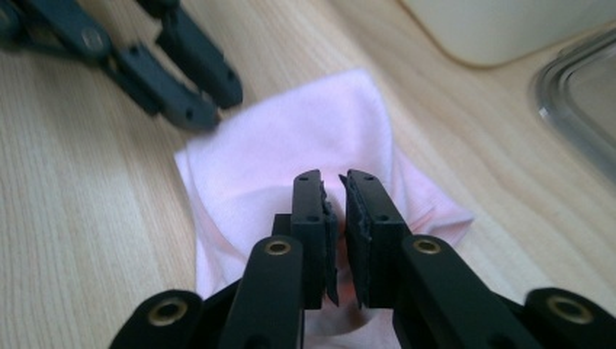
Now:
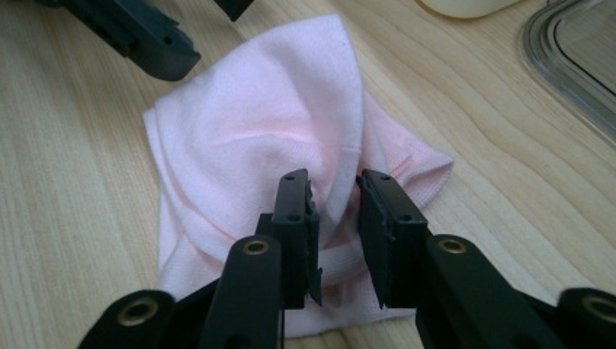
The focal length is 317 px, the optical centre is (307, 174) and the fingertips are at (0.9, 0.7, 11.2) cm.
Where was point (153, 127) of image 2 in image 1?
[184, 165]
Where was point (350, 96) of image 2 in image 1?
[381, 142]
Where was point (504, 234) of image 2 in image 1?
[516, 279]
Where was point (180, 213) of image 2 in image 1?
[216, 248]
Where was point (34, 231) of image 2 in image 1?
[75, 257]
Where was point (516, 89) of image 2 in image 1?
[528, 137]
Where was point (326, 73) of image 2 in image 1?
[357, 121]
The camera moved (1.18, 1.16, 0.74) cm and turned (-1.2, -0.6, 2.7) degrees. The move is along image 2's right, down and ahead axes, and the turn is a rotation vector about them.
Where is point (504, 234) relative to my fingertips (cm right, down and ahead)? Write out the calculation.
Same point in image 1: (516, 279)
Lens distortion: small
With the camera's turn undone = (516, 279) rotated by (1.2, 0.6, -2.7) degrees = (524, 262)
Parallax in y = 262 - 234 = 28 px
Pixels from centre = 262 - 174 = 88 px
Depth = (focal length × move down - pixels from centre × move ahead) / parallax = (317 × 1.16 - 88 × 0.74) / 28 = (367.72 - 65.12) / 28 = 302.6 / 28 = 10.8 cm
Right of the camera = (x - centre x) × depth / focal length = (504 - 307) × 10.8 / 317 = 6.7 cm
Down from the camera = (y - centre y) × depth / focal length = (234 - 174) × 10.8 / 317 = 2.0 cm
From the fingertips = (right, down, depth) - fingertips = (6.7, 2.0, 10.8) - (0.9, 0.7, 11.2) = (5.8, 1.3, -0.4) cm
If I closed now, would that point be between the fingertips? no
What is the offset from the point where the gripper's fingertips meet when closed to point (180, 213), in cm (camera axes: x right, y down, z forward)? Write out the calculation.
Same point in image 1: (216, 248)
Lens distortion: small
With the camera's turn undone = (216, 248) rotated by (1.2, 0.6, -2.7) degrees = (223, 245)
Parallax in x = 223 - 180 = 43 px
Pixels from centre = 223 - 307 = -84 px
Depth = (focal length × move right - pixels from centre × move ahead) / parallax = (317 × 1.18 - (-84) × 0.74) / 43 = (374.06 - (-62.16)) / 43 = 436.22 / 43 = 10.1 cm
Right of the camera = (x - centre x) × depth / focal length = (180 - 307) × 10.1 / 317 = -4.0 cm
Down from the camera = (y - centre y) × depth / focal length = (213 - 174) × 10.1 / 317 = 1.2 cm
From the fingertips = (right, down, depth) - fingertips = (-4.0, 1.2, 10.1) - (0.9, 0.7, 11.2) = (-4.9, 0.5, -1.1) cm
If I closed now, would that point be between the fingertips? maybe
